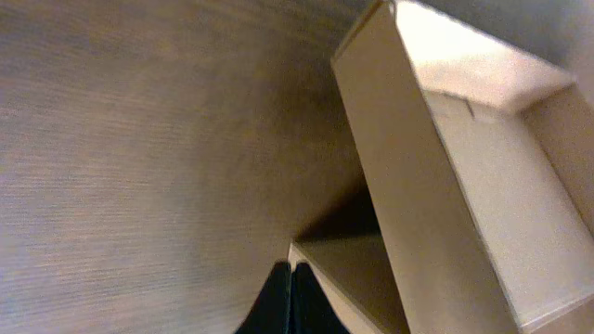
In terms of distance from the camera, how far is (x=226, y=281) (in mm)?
171

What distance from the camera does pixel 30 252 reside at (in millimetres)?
123

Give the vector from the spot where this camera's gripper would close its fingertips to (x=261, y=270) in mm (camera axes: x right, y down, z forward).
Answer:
(-21, 28, 85)

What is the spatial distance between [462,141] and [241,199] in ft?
0.419

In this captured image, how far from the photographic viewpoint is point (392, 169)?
113 millimetres

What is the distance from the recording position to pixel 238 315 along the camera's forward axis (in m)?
0.180

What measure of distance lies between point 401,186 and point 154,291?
13.1 cm

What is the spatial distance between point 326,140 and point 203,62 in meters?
0.080

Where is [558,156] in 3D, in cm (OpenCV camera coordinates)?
(19.1, -0.9, 21.9)

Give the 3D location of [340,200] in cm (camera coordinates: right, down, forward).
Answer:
(2.7, 2.1, 19.6)

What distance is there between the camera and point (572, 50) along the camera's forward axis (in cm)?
29.4

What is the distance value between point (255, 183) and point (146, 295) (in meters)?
0.078

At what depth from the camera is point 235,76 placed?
0.479 ft

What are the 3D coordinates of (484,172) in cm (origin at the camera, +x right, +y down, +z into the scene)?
(10.5, 0.2, 16.9)

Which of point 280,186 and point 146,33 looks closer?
point 146,33

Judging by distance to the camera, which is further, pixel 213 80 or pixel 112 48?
pixel 213 80

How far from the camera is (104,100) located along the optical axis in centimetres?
12.3

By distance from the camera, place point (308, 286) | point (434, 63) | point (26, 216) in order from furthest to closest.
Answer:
point (434, 63) > point (26, 216) > point (308, 286)

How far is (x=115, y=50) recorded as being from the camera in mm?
121

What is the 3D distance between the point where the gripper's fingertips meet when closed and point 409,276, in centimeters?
4.2

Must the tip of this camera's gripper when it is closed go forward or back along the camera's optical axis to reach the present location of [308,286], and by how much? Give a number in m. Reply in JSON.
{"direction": "back", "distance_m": 0.022}

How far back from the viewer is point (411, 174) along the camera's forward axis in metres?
0.106

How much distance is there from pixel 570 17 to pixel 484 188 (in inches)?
9.61

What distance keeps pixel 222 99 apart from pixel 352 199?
0.106 metres

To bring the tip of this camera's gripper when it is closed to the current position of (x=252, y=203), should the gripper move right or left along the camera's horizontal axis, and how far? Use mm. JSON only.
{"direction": "left", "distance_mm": 24}

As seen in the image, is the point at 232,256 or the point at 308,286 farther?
the point at 232,256

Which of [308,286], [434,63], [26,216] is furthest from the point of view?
[434,63]
